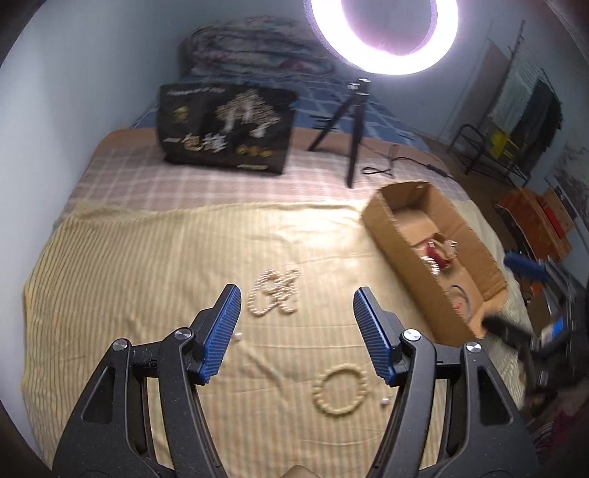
Looking at this photo, what's the depth of point column 475, row 314 in cm? Just the number.
27.0
How far into the scene is point column 387, row 161, counting from the camera in cm? Just the number.
51.2
Which lies at the greater depth: point column 477, row 274 or point column 223, row 377?
point column 477, row 274
For this image, is the camera closer to point column 361, row 382 or not, when compared with point column 441, row 81?
yes
